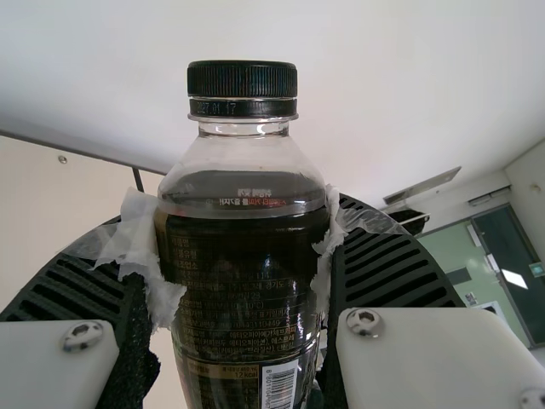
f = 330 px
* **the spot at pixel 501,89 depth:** 0.810 m.
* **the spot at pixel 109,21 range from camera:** 0.410 m.
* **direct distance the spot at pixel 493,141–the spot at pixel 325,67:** 0.923 m.
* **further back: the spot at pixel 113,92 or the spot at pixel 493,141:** The spot at pixel 493,141.
